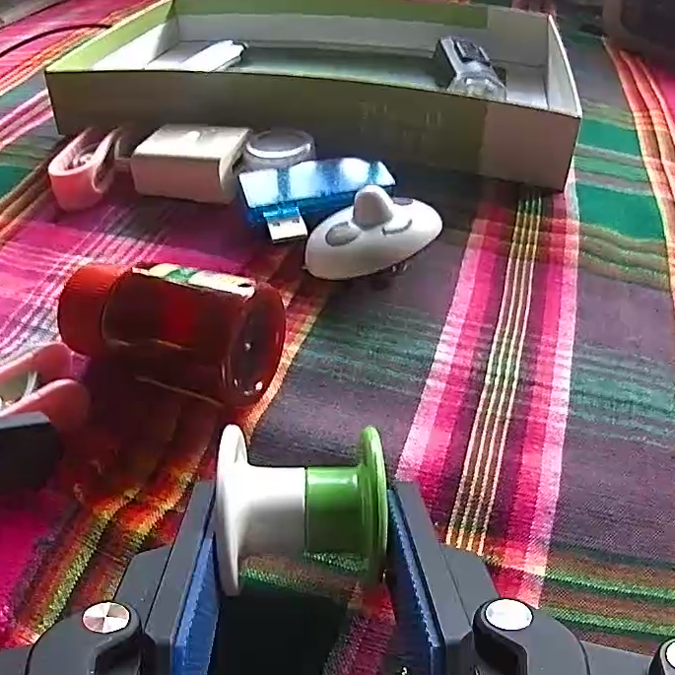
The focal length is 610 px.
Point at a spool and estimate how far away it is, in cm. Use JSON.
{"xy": [266, 507], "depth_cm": 10.9}
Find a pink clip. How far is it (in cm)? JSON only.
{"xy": [32, 383], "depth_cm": 15.3}
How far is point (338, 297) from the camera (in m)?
0.185
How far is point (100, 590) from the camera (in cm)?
12.2
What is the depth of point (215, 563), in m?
0.101
